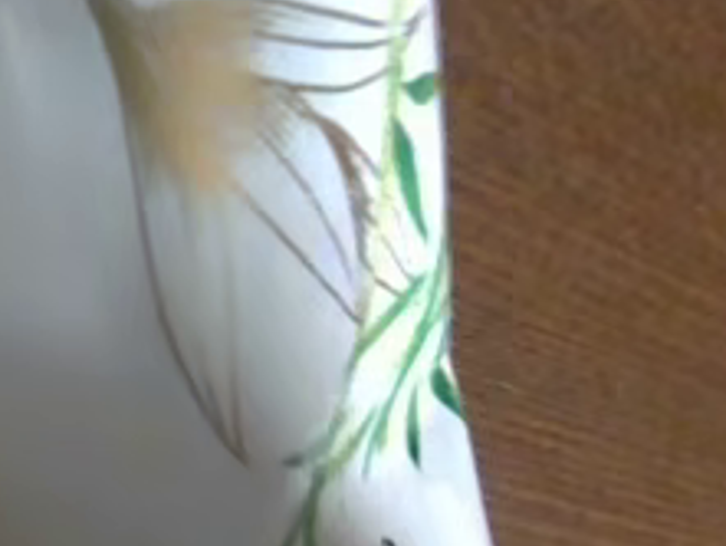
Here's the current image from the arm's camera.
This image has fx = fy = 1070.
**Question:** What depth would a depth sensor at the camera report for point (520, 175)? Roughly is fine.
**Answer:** Maybe 15 centimetres.

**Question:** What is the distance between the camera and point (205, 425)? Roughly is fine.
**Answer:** 8 centimetres or so.

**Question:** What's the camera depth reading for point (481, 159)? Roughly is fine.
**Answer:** It's 14 centimetres away.

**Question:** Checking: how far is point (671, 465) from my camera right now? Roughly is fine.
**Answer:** Point (671, 465) sits about 18 centimetres away.

